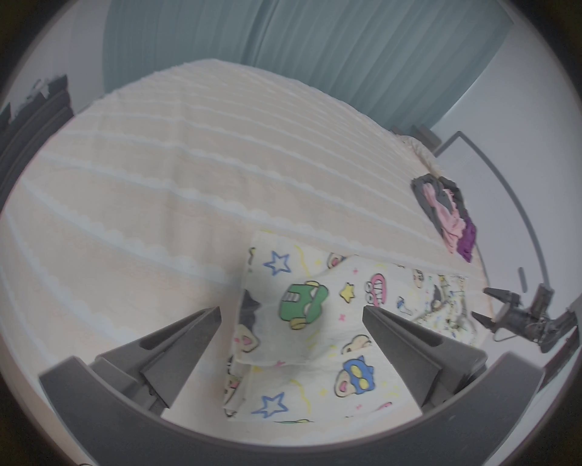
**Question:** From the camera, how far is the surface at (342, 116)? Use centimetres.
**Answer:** 57.1 centimetres or so.

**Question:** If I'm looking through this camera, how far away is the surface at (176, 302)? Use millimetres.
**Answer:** Its depth is about 108 millimetres.

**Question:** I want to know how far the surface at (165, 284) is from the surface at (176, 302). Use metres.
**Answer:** About 0.019 metres.

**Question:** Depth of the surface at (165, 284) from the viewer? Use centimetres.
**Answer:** The surface at (165, 284) sits about 11.0 centimetres away.

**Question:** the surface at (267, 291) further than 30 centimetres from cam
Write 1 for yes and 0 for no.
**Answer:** 0

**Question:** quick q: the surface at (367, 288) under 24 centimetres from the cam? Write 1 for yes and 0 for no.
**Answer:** 1

